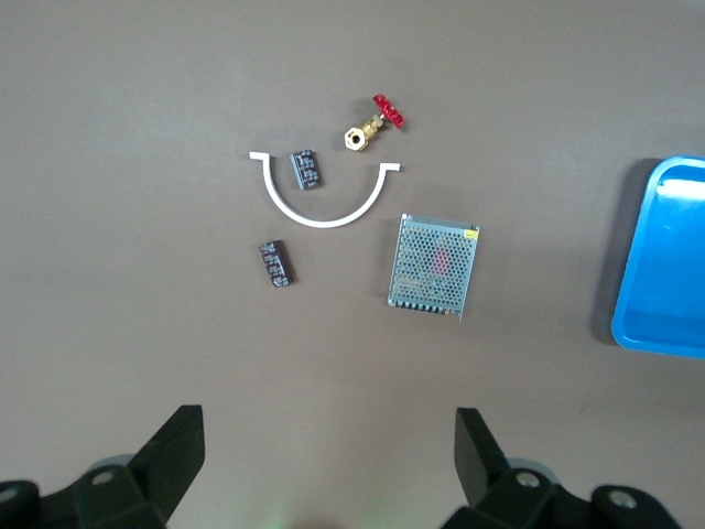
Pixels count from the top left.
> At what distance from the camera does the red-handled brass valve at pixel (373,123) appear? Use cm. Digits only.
54
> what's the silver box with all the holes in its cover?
It looks like a metal-cased power supply.
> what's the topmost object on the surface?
It's a brass valve with a red handle.
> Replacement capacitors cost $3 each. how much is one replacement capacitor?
One replacement capacitor is $3.
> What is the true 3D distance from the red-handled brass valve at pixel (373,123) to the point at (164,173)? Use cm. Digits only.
30
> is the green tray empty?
The tray is blue, not green, and it looks empty.
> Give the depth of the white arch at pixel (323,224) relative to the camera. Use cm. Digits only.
58
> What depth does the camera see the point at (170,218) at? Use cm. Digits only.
60
